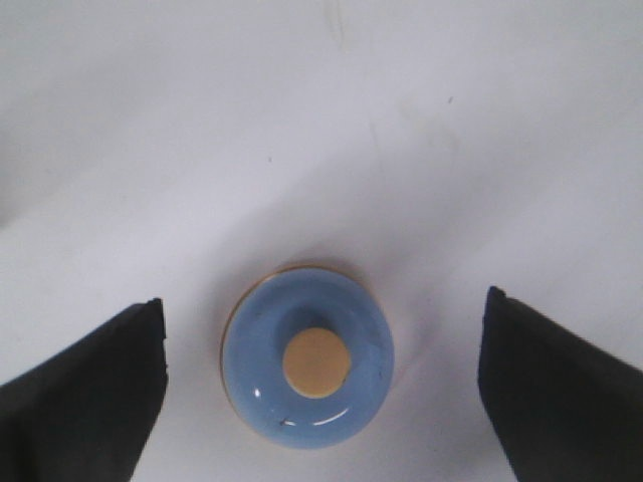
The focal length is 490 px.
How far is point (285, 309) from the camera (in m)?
0.162
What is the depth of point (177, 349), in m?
0.184
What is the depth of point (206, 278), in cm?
19.0
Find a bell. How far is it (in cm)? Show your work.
Position in the image: (308, 367)
Endpoints: (307, 266), (307, 448)
Size in the image = 448 - 266 = 182 px
Actual size ≈ 5.9 cm
Depth = focal length × actual size / size in the image = 490 × 5.9 / 182 = 15.9 cm
